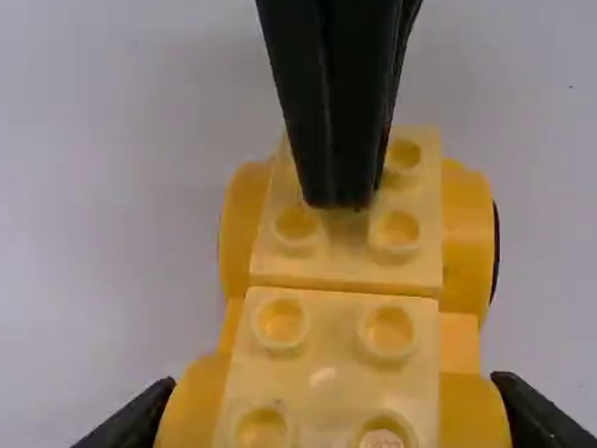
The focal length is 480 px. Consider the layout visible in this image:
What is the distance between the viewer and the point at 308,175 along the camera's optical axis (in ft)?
0.259

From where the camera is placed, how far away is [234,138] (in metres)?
0.155

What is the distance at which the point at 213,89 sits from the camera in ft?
0.557

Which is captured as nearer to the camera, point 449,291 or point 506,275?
point 449,291

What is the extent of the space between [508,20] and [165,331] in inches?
6.36

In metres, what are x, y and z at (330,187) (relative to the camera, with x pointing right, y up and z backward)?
(0.005, 0.006, -0.080)

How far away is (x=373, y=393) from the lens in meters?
0.067

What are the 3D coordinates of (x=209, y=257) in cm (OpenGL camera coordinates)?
(-2.4, -0.9, -13.1)

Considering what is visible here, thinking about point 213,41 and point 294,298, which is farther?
point 213,41

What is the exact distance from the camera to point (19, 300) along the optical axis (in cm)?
13.0

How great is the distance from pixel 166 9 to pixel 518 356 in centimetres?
18.4

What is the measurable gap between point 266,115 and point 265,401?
11.1cm

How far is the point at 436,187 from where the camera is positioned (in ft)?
0.285

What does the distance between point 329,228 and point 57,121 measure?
126 millimetres

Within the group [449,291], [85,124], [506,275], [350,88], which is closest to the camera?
[350,88]

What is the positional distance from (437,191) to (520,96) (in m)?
0.089

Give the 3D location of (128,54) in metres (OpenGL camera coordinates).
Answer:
(-0.064, 0.064, -0.186)

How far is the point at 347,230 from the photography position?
0.083m

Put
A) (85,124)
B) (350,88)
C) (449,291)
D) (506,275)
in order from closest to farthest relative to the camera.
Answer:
1. (350,88)
2. (449,291)
3. (506,275)
4. (85,124)

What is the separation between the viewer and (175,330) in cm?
12.0

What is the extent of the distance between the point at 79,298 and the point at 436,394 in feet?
0.322

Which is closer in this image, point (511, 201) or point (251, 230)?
point (251, 230)

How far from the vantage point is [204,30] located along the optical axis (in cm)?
19.0
